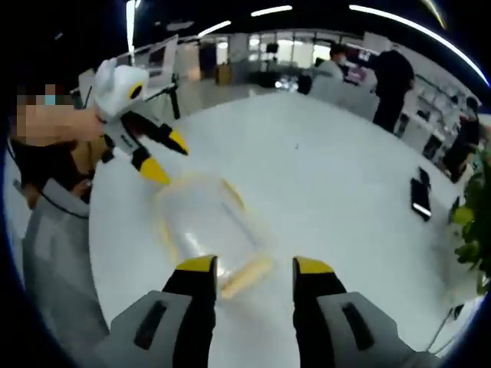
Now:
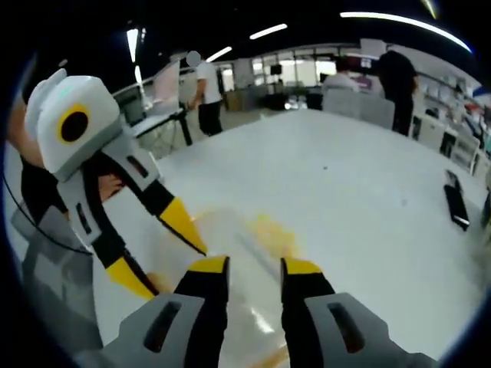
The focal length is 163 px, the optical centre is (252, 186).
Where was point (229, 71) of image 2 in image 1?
[225, 44]
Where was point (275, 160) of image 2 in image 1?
[256, 137]
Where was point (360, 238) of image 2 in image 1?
[318, 208]
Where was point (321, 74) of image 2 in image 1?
[318, 59]
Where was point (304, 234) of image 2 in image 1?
[271, 199]
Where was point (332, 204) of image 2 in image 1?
[298, 178]
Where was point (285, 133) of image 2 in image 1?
[269, 113]
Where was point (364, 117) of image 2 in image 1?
[350, 108]
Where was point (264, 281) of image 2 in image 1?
[236, 232]
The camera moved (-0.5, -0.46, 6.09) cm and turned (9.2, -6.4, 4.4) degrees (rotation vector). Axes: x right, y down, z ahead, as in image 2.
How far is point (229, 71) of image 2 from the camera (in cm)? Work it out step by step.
Match in image 1: (225, 44)
Lens distortion: too large to triangulate
Estimated depth ≈ 458.8 cm
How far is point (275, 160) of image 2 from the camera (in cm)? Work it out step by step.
Match in image 1: (256, 137)
Lens distortion: small
Without the rotation = (256, 137) rotated by (-9.2, 6.4, -4.4) degrees = (271, 163)
Shift in x = 271 − 275 = -4 px, too small to triangulate
Estimated depth ≈ 41.5 cm
